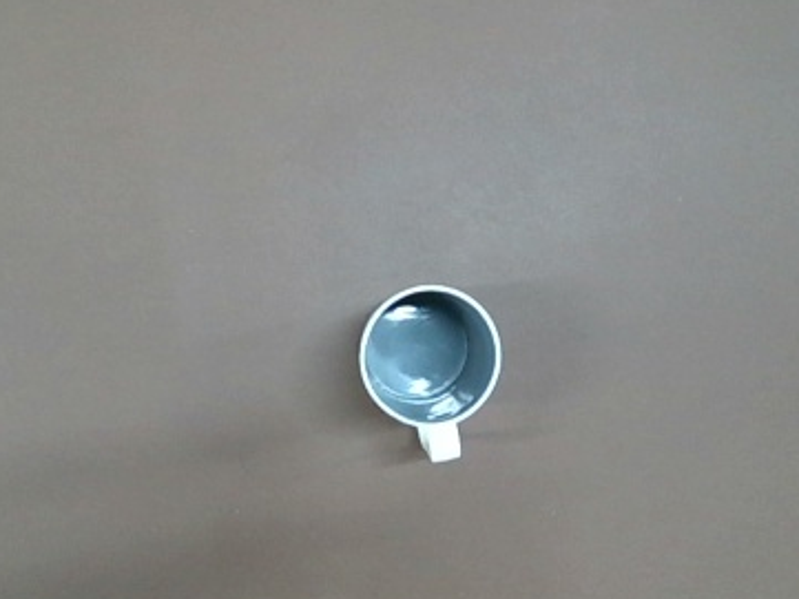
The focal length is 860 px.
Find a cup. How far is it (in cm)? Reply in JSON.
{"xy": [430, 350], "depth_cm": 59.3}
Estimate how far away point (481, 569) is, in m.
0.610
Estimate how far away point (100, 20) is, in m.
0.582
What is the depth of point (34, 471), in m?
0.602
